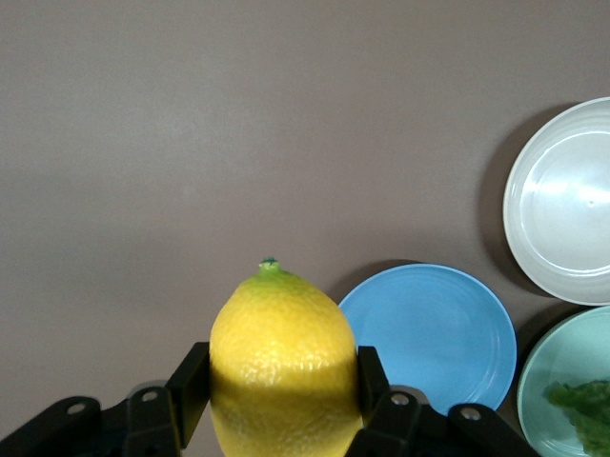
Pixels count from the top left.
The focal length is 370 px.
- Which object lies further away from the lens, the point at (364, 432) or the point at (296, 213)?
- the point at (296, 213)
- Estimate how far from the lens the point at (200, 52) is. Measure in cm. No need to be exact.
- 36 centimeters
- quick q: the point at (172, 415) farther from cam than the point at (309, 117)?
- no
